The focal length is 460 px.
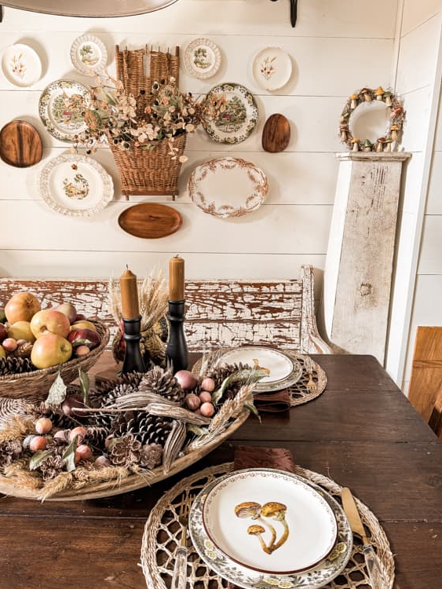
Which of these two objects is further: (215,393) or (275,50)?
(275,50)

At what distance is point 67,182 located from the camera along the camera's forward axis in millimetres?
2059

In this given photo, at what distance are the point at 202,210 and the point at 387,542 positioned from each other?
5.30ft

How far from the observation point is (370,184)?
73.3 inches

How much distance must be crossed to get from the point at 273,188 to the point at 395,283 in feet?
2.24

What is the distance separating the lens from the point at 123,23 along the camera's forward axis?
1909 millimetres

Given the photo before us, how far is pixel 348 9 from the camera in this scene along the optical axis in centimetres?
193

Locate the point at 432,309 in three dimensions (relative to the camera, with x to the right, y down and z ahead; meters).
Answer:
(0.86, 0.06, 1.86)

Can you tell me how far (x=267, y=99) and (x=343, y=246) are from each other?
29.0 inches

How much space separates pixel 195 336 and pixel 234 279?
0.32m

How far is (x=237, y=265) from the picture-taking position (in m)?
2.18

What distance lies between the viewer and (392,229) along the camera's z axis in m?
1.90

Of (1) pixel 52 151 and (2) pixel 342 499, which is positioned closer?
(2) pixel 342 499

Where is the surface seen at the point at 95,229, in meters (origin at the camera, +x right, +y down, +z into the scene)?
(-0.59, -0.30, 2.13)

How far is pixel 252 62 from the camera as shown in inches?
77.3

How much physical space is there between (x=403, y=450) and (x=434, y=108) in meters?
1.28

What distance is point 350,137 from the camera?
1919 mm

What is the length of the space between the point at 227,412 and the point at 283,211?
146 centimetres

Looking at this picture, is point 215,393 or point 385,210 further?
point 385,210

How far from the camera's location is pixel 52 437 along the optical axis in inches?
29.9

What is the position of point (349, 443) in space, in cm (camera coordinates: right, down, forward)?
(27, 32, 98)
